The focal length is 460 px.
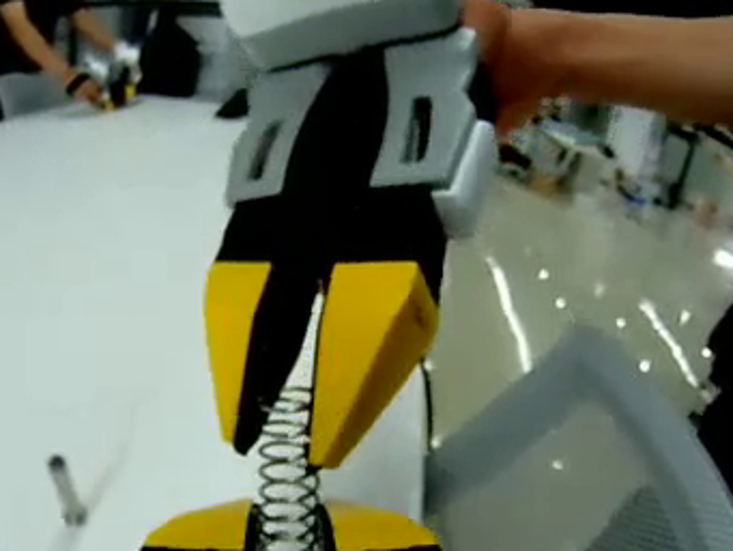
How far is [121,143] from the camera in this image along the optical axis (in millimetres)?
911

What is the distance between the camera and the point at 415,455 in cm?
33.6

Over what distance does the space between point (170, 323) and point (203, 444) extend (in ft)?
0.494

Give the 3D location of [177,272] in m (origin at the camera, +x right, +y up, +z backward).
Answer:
(-0.213, 0.004, -0.484)

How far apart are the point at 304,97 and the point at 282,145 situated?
21 mm

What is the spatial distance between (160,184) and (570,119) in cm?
639.3

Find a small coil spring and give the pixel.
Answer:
[286, 483]

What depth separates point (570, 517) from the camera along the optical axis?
235 mm

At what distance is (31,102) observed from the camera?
110.5 cm

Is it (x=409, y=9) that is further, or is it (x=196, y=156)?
(x=196, y=156)

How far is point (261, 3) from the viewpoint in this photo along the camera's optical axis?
4.90 inches

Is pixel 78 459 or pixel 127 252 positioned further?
pixel 127 252

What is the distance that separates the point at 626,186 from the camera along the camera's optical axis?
5421 mm

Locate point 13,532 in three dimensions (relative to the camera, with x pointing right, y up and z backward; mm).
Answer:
(-200, -155, -177)

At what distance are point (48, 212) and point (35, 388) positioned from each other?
1.239ft

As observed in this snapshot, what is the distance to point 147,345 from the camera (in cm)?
36.5

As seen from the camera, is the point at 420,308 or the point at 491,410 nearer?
the point at 420,308

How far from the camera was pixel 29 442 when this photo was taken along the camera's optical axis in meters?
0.237
